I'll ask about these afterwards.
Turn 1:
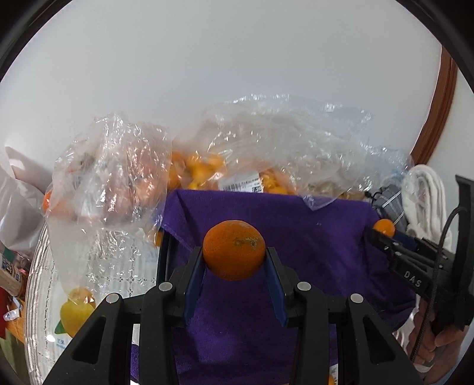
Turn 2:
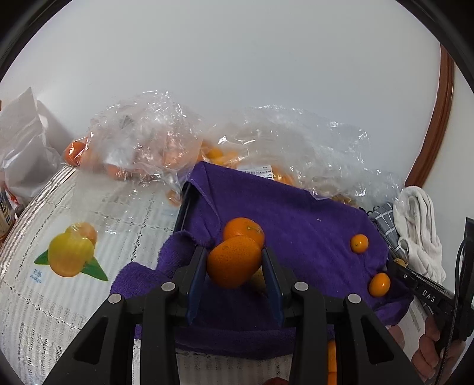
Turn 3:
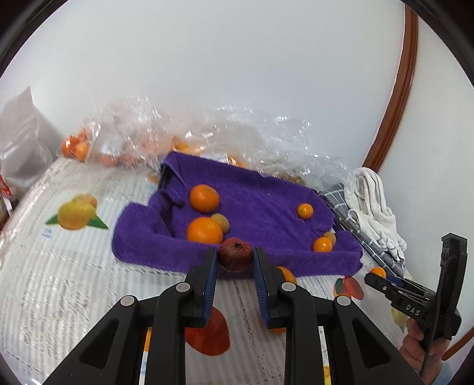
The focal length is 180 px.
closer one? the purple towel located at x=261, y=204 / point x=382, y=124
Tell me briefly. Should be the purple towel located at x=261, y=204.
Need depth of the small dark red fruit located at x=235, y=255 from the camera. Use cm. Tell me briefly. About 11.0 cm from the camera.
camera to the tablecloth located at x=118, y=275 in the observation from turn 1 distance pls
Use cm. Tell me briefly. Approximately 15.7 cm.
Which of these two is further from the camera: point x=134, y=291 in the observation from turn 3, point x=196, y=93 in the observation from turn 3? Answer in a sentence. Point x=196, y=93 in the observation from turn 3 lies farther out.
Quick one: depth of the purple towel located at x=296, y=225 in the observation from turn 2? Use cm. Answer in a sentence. It's about 24.9 cm away.
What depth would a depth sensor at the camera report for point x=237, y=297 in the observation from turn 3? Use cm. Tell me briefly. About 16.3 cm.
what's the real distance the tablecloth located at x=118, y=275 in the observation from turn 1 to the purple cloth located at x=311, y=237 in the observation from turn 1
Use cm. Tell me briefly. Straight line: 24.3 cm.
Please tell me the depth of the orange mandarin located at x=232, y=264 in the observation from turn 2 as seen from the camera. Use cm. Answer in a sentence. I'd estimate 10.8 cm.
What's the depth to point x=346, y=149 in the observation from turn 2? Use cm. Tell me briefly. Looks like 29.1 cm.
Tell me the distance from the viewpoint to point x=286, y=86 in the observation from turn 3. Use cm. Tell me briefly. Estimated at 40.3 cm.
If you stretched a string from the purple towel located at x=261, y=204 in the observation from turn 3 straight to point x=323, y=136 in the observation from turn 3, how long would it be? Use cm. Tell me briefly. About 35.8 cm.
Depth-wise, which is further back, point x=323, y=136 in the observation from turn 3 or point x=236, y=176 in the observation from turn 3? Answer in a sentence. Point x=323, y=136 in the observation from turn 3 is further away.
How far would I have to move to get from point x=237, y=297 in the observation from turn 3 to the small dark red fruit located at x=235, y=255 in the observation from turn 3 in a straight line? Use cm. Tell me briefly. Best guess: 8.4 cm.
